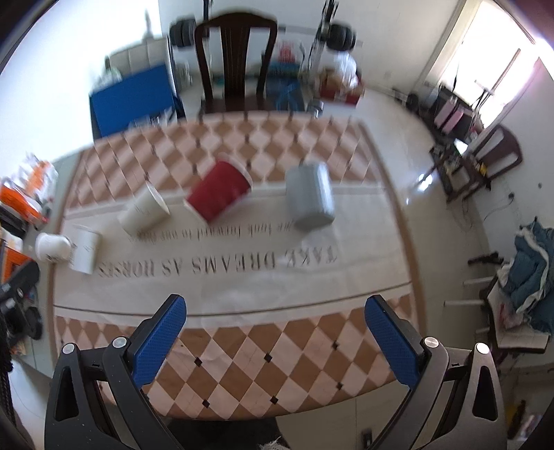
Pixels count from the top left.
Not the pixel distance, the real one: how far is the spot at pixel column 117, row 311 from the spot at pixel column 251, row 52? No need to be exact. about 2250 mm
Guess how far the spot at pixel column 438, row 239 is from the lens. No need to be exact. about 1395 mm
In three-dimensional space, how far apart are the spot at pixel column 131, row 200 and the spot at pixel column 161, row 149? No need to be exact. about 165 mm
